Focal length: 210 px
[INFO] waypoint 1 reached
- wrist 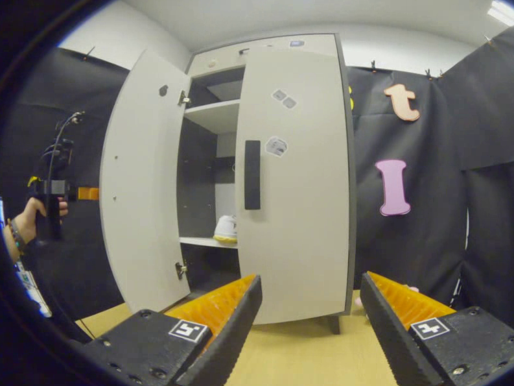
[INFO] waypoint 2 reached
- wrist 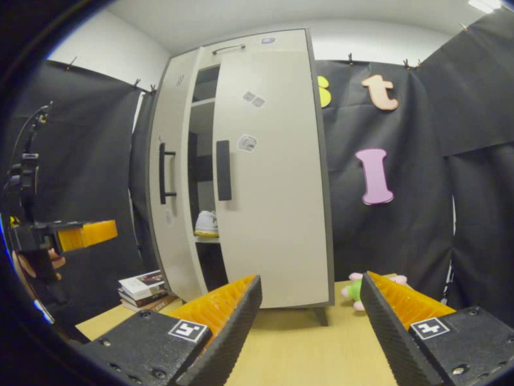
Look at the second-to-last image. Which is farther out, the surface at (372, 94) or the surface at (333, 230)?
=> surface at (372, 94)
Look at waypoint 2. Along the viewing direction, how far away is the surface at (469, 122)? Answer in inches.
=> 20.0
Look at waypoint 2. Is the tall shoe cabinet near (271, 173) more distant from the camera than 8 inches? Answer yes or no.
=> Yes.
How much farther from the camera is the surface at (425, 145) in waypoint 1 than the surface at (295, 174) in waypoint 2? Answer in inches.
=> 12.5
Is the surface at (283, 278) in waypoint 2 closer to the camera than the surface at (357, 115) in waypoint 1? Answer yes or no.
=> Yes.
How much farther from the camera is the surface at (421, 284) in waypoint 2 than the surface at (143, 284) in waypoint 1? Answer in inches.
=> 14.5
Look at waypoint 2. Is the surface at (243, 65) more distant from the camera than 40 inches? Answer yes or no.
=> No.
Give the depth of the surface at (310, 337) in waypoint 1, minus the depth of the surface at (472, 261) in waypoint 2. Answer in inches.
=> -4.2
